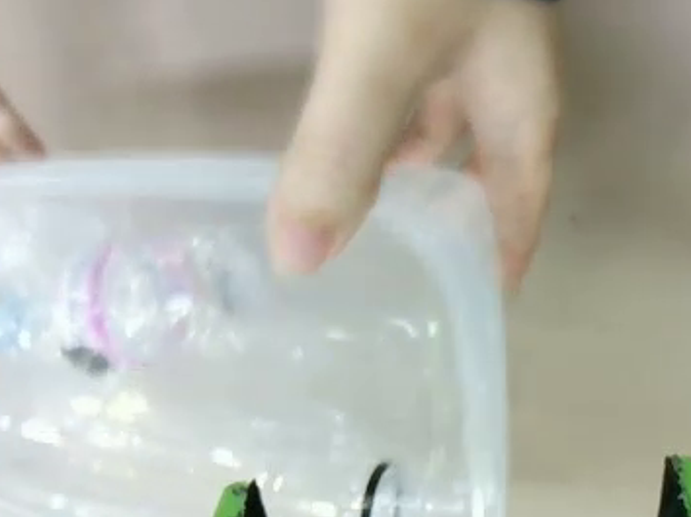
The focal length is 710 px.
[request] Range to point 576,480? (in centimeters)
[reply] 36.5 centimeters
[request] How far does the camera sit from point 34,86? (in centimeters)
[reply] 44.1 centimeters
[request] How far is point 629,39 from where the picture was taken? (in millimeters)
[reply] 291 millimeters
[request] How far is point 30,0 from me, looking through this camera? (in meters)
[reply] 0.423 meters
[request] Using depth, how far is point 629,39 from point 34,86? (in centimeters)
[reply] 36.9 centimeters
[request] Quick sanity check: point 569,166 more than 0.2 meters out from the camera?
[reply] yes
